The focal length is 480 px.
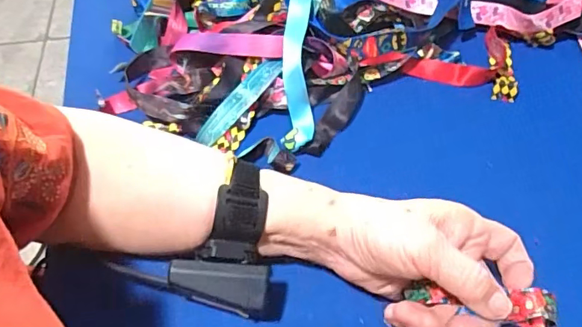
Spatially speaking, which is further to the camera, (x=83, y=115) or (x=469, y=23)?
(x=469, y=23)

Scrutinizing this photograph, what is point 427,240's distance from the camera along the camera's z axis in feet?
0.980

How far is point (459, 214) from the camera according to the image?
1.055 feet

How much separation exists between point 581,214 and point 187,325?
33.2 cm

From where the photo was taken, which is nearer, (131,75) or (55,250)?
(55,250)

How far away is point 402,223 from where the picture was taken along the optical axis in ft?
1.016

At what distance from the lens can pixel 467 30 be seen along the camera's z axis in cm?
48.0

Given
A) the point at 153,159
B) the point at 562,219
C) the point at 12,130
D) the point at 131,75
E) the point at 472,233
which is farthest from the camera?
the point at 131,75

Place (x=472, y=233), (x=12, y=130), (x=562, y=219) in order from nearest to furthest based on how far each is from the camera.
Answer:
(x=12, y=130), (x=472, y=233), (x=562, y=219)

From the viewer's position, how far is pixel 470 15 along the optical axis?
46.9cm

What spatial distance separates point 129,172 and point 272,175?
0.106 m

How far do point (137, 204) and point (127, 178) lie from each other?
0.021 meters

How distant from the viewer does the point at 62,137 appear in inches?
12.81

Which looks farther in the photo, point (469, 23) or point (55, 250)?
point (469, 23)

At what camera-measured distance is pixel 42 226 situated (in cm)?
32.6

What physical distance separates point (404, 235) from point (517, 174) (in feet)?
0.588

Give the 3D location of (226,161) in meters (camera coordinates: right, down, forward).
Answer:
(-0.049, -0.001, 0.359)

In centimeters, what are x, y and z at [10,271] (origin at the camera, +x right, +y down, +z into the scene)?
(-13.7, 5.3, 23.2)

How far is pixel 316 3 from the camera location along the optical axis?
0.452 metres

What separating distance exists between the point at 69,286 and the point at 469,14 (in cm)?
43.3

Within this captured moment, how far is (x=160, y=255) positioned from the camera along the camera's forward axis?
1.220ft

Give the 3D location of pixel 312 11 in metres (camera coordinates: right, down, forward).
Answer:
(0.020, -0.144, 0.443)

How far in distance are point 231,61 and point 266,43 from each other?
3.8 cm
